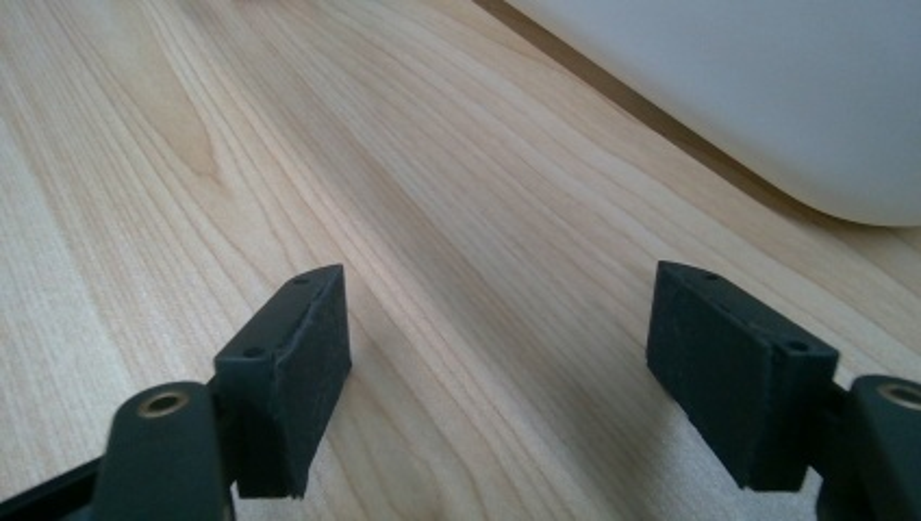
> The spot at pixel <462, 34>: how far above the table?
0.000 m
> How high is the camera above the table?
0.102 m
